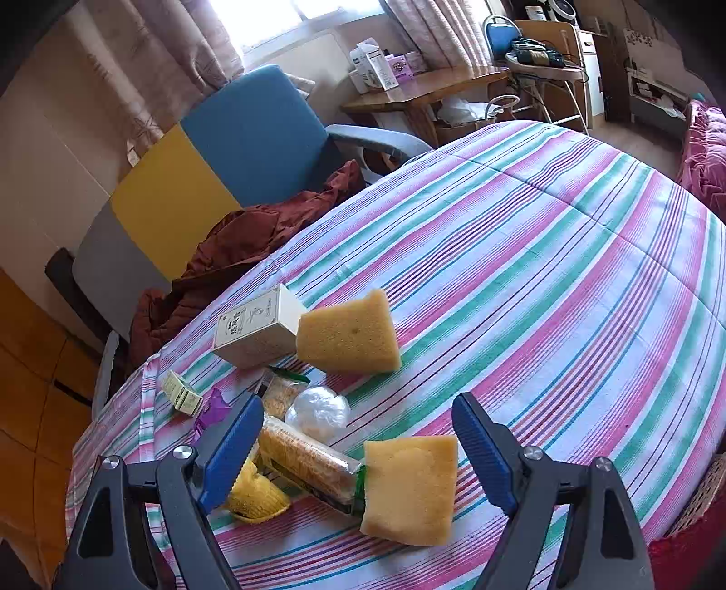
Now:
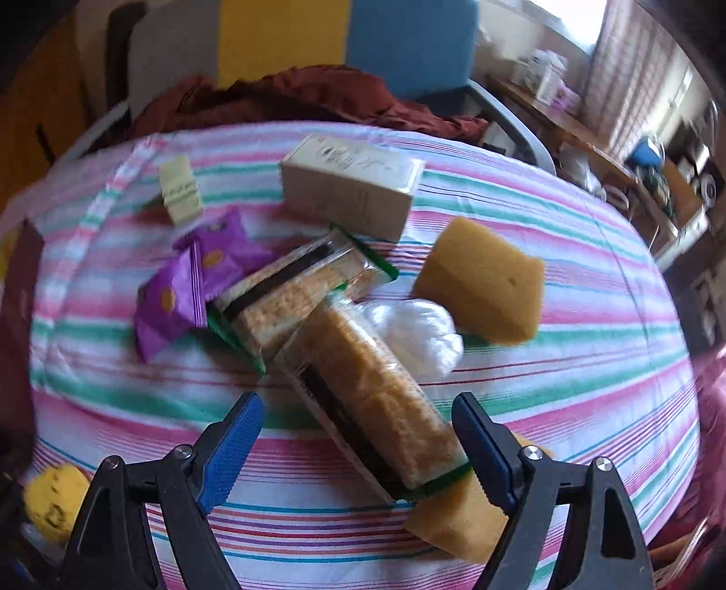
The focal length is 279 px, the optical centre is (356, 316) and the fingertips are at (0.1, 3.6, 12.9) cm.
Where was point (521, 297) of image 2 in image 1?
[369, 335]
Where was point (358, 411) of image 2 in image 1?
[298, 472]
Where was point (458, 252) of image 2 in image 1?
[308, 343]
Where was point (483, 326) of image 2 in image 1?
[367, 370]
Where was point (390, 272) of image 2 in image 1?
[301, 376]
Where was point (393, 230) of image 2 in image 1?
[294, 343]
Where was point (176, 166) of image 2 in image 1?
[169, 380]
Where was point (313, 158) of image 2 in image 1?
[224, 335]
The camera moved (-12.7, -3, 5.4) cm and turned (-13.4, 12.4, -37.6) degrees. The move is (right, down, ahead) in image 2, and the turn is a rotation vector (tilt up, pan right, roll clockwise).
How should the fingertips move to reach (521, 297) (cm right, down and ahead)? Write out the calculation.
Match in image 1: (369, 335)
Lens distortion: too large to triangulate
Depth ≈ 14.6 cm
Right of the camera ≈ 9.9 cm
Down from the camera ≈ -1.2 cm
From the fingertips = (right, down, depth) - fingertips = (9.9, -1.2, 14.6) - (0.1, 3.6, 12.9) = (9.8, -4.8, 1.7) cm
If I closed now, would that point be between the fingertips? no
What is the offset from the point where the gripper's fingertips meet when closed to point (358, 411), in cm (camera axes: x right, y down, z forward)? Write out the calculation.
Match in image 1: (298, 472)
Lens distortion: too large to triangulate
Depth ≈ 12.1 cm
Right of the camera ≈ 0.1 cm
Down from the camera ≈ 4.3 cm
From the fingertips = (right, down, depth) - fingertips = (0.1, 4.3, 12.1) - (0.1, 3.6, 12.9) = (0.0, 0.7, -0.8) cm
If I closed now, would that point be between the fingertips? yes
